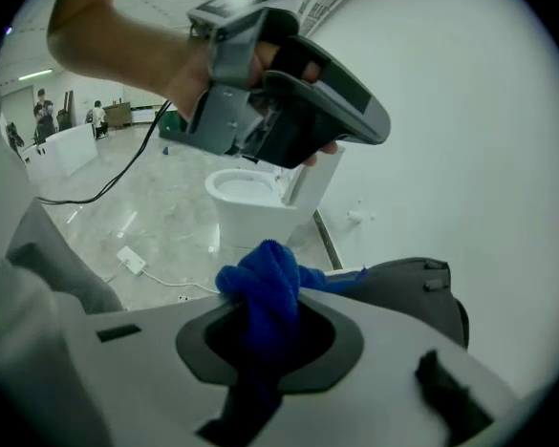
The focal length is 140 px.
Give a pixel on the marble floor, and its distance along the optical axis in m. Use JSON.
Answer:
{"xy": [187, 227], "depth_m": 0.927}

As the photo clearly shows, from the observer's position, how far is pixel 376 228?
67.6 centimetres

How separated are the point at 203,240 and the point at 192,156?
1.55 m

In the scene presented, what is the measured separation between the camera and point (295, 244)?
1087 millimetres

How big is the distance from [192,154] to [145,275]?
1855 mm

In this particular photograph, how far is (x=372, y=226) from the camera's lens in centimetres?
70.8

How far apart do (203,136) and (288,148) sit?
85mm

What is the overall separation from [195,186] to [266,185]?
831mm

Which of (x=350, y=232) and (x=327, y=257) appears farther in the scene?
(x=327, y=257)

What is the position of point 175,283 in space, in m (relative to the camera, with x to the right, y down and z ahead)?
(-0.564, 0.336, 0.653)

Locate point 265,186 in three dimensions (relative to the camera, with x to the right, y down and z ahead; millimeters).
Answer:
(-94, -245, 932)

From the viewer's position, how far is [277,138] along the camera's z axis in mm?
132

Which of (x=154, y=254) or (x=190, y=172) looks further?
(x=190, y=172)

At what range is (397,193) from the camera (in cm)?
56.5

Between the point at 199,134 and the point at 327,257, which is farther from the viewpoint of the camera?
the point at 327,257

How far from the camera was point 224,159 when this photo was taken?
73.13 inches

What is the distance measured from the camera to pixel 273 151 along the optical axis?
0.14 m

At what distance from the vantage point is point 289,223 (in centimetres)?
81.6

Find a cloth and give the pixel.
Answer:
[271, 291]

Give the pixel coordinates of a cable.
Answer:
(169, 284)
